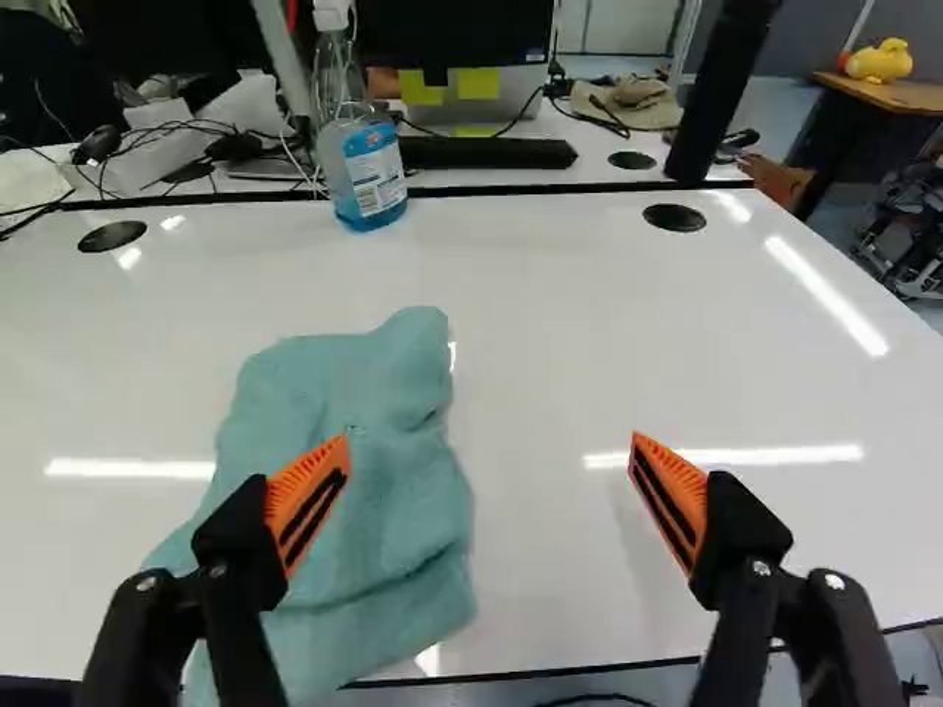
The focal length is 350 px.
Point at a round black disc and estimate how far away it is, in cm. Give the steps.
Location: (672, 217)
Endpoints: (643, 213), (704, 222)
Span in the image = √((704 − 643)² + (222 − 213)²) = 62 px
Real span ≈ 8.9 cm
Distance from the camera = focal length × real span ÷ span in the image = 350 × 8.9 ÷ 62 = 50.2 cm
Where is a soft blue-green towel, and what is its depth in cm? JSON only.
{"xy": [377, 589], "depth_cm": 19.3}
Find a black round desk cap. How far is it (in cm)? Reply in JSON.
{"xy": [629, 161], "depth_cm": 66.9}
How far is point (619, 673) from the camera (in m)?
0.182
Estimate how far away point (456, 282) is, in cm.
42.1
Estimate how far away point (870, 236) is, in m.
1.983
